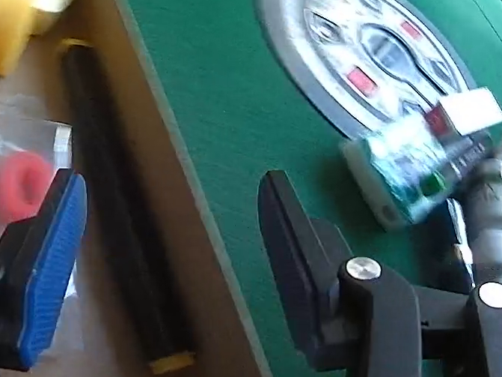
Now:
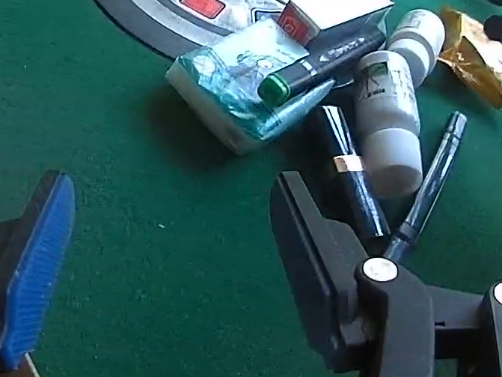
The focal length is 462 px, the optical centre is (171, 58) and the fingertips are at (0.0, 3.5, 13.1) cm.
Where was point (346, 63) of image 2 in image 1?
[472, 166]
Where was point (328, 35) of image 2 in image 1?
[460, 138]
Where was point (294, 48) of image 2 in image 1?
[434, 144]
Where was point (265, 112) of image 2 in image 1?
[415, 199]
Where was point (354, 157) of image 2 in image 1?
[466, 247]
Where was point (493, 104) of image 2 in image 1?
out of view
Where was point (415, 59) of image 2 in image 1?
out of view
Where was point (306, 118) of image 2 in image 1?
[436, 207]
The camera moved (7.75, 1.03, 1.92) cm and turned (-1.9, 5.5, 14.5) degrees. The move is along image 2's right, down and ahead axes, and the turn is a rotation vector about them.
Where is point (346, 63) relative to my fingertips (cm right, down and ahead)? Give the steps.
Same point in image 1: (472, 166)
Lens distortion: too large to triangulate
Depth by eye ≈ 23.0 cm
Right of the camera ≈ 9.2 cm
Down from the camera ≈ 0.3 cm
From the fingertips = (right, down, depth) - fingertips = (9.2, 0.3, 23.0) - (0.0, 3.5, 13.1) = (9.2, -3.2, 9.9) cm
Between the fingers? no
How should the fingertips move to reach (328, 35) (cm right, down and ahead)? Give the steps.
Same point in image 1: (460, 138)
Lens distortion: too large to triangulate
Depth by eye ≈ 24.9 cm
Right of the camera ≈ 8.8 cm
Down from the camera ≈ -1.3 cm
From the fingertips = (right, down, depth) - fingertips = (8.8, -1.3, 24.9) - (0.0, 3.5, 13.1) = (8.8, -4.8, 11.8) cm
Between the fingers? no
